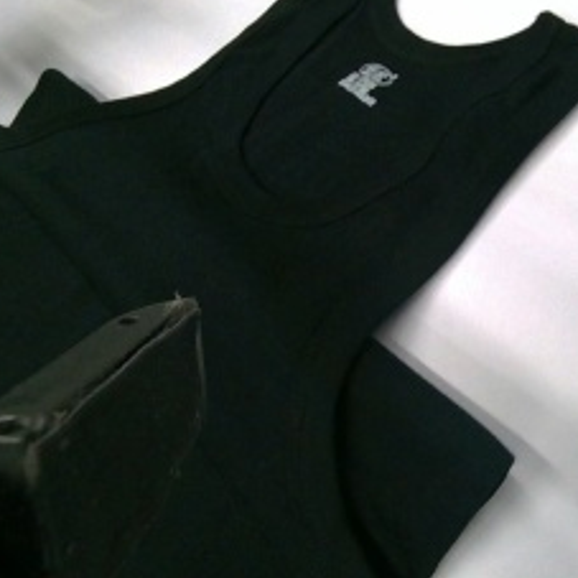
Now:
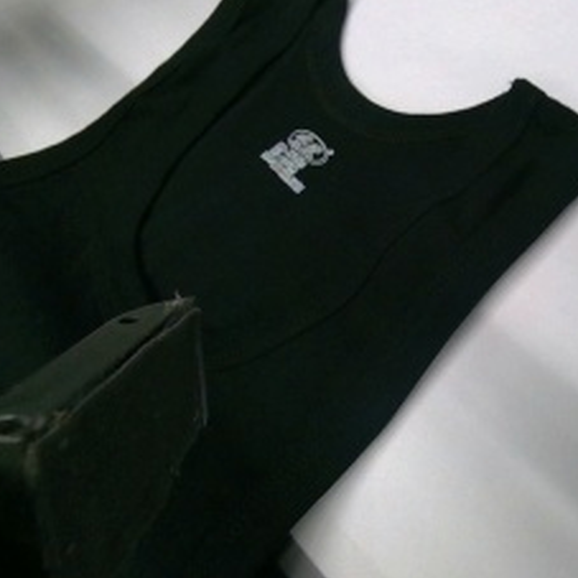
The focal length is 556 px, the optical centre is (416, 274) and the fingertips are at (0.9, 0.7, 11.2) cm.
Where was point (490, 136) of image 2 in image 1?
[522, 53]
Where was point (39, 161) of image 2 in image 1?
[155, 98]
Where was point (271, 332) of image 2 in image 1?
[357, 198]
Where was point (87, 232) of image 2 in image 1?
[201, 144]
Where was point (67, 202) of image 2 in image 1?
[182, 124]
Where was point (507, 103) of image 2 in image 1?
[534, 31]
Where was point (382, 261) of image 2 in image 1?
[442, 144]
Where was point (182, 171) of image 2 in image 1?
[274, 98]
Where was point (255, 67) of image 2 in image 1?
[329, 22]
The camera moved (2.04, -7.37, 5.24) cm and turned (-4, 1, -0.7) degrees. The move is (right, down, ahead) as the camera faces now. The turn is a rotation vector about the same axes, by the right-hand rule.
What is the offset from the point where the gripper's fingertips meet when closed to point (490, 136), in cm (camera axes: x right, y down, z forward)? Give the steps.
In image 1: (522, 53)
Lens distortion: small
Without the rotation = (522, 53) rotated by (4, -1, 0.7) degrees = (518, 9)
Parallax in y = 9 − 136 = -127 px
Pixels from centre = 9 − 274 = -265 px
Depth = (focal length × move down − pixels from centre × move ahead) ÷ parallax = (556 × (-7.37) − (-265) × 5.24) ÷ (-127) = (-4097.72 − (-1388.6)) ÷ (-127) = -2709.12 ÷ (-127) = 21.3 cm
Right of the camera = (x − centre x) × depth ÷ focal length = (490 − 416) × 21.3 ÷ 556 = 2.8 cm
Down from the camera = (y − centre y) × depth ÷ focal length = (136 − 274) × 21.3 ÷ 556 = -5.3 cm
Offset = (right, down, depth) − fingertips = (2.8, -5.3, 21.3) − (0.9, 0.7, 11.2) = (1.9, -6.0, 10.1) cm
If I closed now, would that point be between the fingertips? no
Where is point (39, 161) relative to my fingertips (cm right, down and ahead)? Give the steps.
In image 1: (155, 98)
Lens distortion: small
Without the rotation = (155, 98) rotated by (4, -1, 0.7) degrees = (139, 49)
Parallax in y = 49 − 161 = -112 px
Pixels from centre = 49 − 274 = -225 px
Depth = (focal length × move down − pixels from centre × move ahead) ÷ parallax = (556 × (-7.37) − (-225) × 5.24) ÷ (-112) = (-4097.72 − (-1179)) ÷ (-112) = -2918.72 ÷ (-112) = 26.1 cm
Right of the camera ≈ -17.9 cm
Down from the camera ≈ -5.4 cm
Offset = (right, down, depth) − fingertips = (-17.9, -5.4, 26.1) − (0.9, 0.7, 11.2) = (-18.8, -6.1, 14.9) cm
If I closed now, would that point be between the fingertips? no
